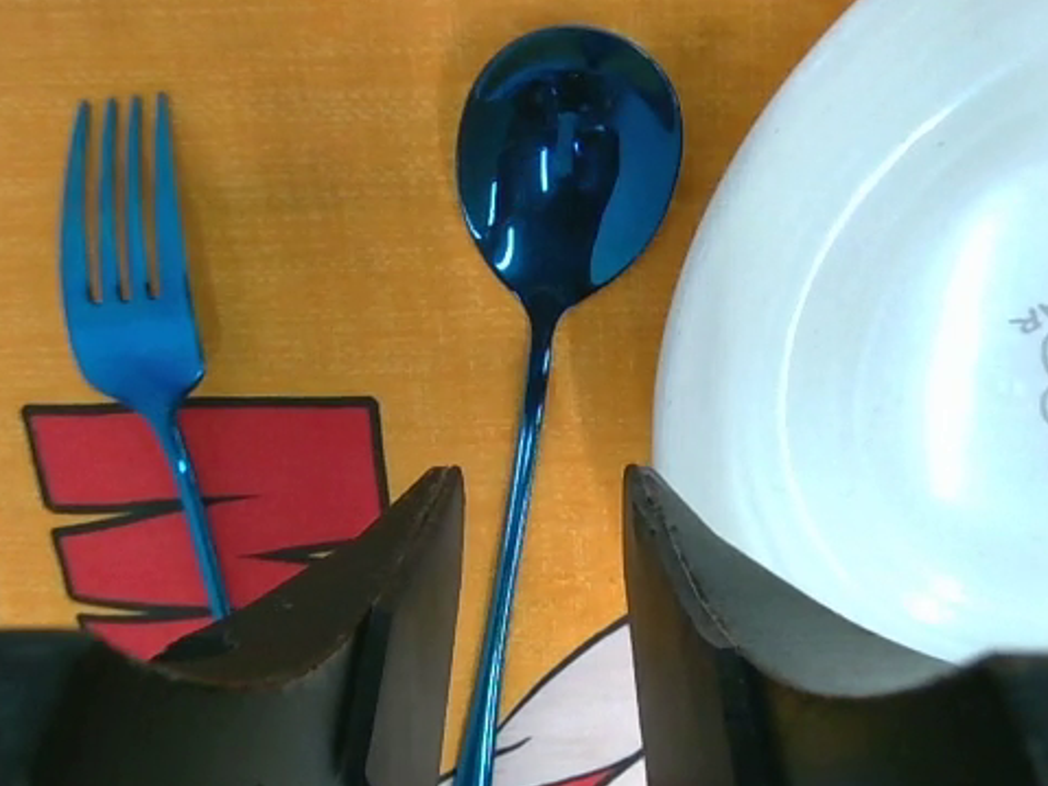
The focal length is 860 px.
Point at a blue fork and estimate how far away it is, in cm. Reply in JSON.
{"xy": [132, 325], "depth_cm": 15.9}
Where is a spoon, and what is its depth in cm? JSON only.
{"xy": [569, 147], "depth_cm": 14.4}
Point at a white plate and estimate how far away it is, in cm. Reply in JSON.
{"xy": [944, 344], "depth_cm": 16.7}
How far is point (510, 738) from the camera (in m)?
0.207
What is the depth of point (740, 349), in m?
0.160
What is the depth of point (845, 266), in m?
0.159
